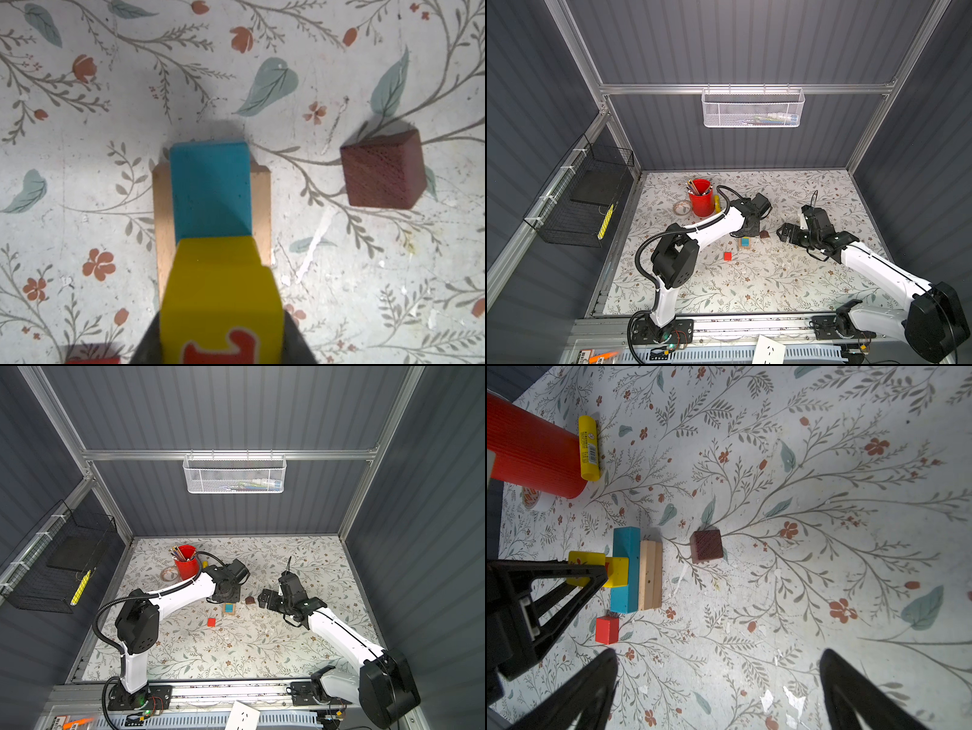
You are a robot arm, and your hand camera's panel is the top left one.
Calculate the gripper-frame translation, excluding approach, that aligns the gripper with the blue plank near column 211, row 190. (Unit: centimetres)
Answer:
left 0.2 / up 1.9
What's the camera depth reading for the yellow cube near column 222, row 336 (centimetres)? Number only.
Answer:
7.8
